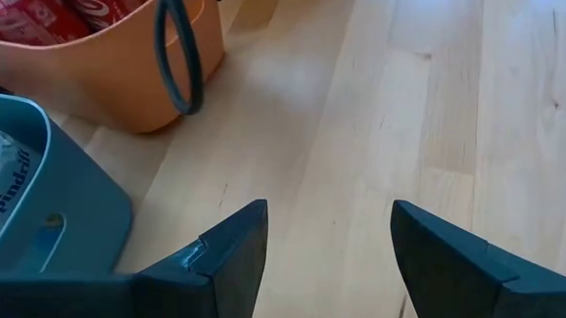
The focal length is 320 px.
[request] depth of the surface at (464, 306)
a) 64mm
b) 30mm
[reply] a) 64mm
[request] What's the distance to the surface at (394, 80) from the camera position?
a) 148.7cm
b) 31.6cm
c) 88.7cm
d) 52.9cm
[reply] b) 31.6cm
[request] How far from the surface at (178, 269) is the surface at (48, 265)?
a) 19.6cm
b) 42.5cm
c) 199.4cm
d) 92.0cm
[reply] a) 19.6cm
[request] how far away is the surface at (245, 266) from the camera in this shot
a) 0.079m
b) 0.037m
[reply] a) 0.079m
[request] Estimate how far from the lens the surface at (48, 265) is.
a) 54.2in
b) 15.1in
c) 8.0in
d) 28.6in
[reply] c) 8.0in
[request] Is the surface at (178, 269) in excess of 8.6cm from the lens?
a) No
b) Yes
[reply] a) No
